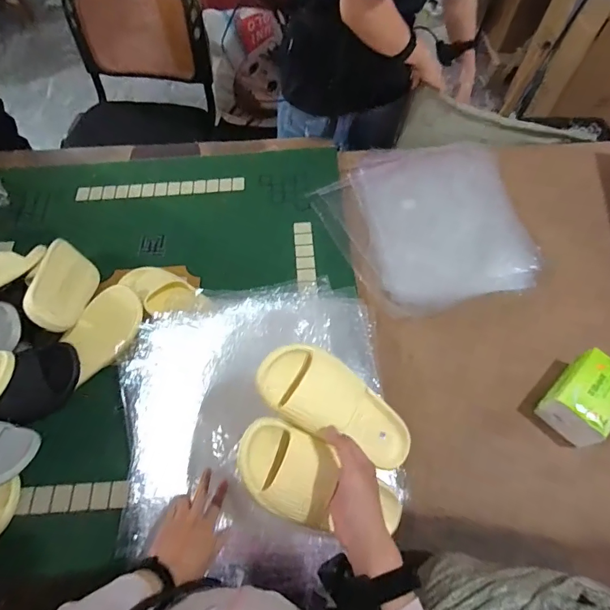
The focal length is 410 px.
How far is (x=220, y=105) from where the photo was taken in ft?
4.382

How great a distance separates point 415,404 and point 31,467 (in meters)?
0.639

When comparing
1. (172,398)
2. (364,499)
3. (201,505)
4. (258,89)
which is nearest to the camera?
(364,499)

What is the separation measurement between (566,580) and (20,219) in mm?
1155

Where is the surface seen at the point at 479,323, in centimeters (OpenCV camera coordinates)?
(30.8, 3.3, 71.7)

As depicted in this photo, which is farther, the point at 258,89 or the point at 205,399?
the point at 258,89

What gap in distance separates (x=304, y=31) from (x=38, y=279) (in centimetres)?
71.6

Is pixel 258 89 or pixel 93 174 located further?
pixel 258 89

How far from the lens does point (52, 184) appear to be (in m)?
0.921

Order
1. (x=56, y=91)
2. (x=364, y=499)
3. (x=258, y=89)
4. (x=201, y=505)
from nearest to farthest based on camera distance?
(x=364, y=499)
(x=201, y=505)
(x=258, y=89)
(x=56, y=91)

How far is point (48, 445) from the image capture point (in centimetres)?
67.0

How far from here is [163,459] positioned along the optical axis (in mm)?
638

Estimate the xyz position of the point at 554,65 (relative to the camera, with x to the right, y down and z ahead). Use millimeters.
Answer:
(947, -909, 1542)

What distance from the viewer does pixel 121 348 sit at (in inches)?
27.63

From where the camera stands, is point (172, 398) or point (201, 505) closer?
point (201, 505)

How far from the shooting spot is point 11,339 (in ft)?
2.155

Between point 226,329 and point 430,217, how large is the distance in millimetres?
489

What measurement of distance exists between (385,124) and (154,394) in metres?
0.869

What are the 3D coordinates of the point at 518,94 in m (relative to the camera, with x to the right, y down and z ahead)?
(0.651, -0.642, 1.242)

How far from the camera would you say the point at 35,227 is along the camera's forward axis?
2.975ft

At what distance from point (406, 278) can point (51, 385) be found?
2.180 ft

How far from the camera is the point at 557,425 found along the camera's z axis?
26.10 inches

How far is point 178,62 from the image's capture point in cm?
202.7
